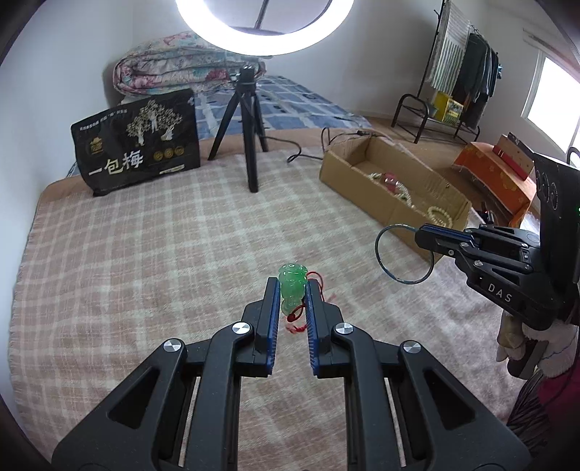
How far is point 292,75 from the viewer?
137.2cm

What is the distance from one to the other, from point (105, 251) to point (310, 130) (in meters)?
0.532

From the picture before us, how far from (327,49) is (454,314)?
5.890ft

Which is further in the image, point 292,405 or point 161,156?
point 161,156

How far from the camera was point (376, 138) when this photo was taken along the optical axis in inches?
16.93

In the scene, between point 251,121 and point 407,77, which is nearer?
point 251,121

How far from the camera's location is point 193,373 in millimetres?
63

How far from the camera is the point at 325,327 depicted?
79 mm

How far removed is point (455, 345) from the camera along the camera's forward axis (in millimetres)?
201

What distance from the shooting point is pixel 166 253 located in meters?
0.247

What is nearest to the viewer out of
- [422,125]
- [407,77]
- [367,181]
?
[367,181]

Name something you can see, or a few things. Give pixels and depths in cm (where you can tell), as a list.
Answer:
- cardboard box [362, 185]: 32.1 cm
- bangle [378, 250]
- green jade pendant [292, 290]: 11.6 cm

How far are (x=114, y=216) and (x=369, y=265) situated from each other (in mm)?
388

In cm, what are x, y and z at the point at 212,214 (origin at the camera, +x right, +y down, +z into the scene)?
(-11.1, -2.1, 30.5)

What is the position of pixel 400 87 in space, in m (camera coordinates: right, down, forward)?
(1.098, -1.419, 1.704)

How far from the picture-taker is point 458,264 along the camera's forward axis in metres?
0.136

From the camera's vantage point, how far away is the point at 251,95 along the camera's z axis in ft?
0.995

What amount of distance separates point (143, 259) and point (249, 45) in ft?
1.056
